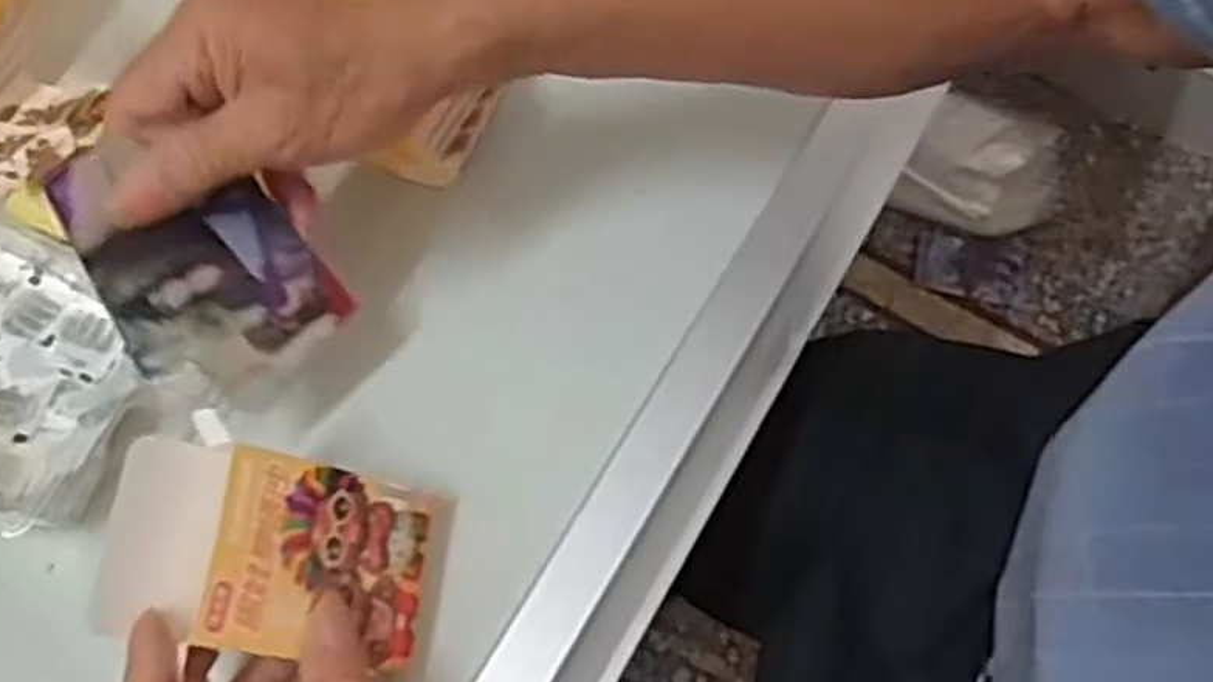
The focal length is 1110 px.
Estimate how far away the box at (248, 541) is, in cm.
39.6
